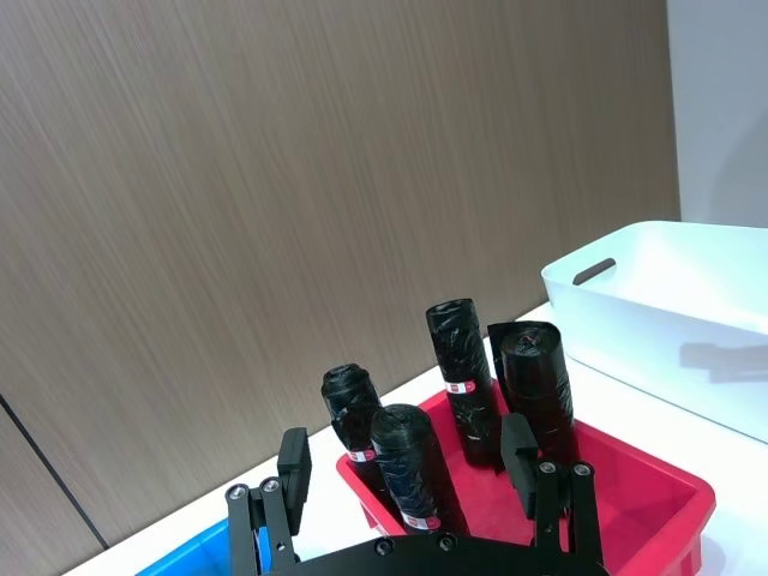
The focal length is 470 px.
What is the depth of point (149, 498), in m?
0.529
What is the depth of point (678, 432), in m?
0.437
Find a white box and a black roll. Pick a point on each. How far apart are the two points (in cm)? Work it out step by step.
White box: at (670, 321), depth ≈ 42.1 cm
Black roll: at (409, 455), depth ≈ 29.2 cm
Gap in the image plane ≈ 25.1 cm
Depth gap = 42.1 - 29.2 = 12.9 cm
Straight-line distance = √(gap in the image plane² + depth gap²) = √(25.1² + 12.9²) = 28.2 cm
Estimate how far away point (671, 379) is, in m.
0.454
